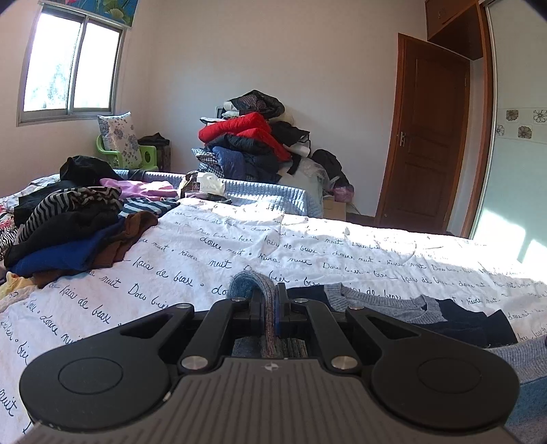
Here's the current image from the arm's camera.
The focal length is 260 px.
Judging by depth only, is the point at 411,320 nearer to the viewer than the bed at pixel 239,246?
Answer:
yes
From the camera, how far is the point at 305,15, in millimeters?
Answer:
1892 mm
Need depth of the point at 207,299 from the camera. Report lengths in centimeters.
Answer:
35.2 cm
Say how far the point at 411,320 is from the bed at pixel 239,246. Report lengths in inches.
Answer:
13.8 in
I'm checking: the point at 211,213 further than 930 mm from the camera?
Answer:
no
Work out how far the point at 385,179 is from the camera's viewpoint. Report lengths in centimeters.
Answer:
234.9 cm
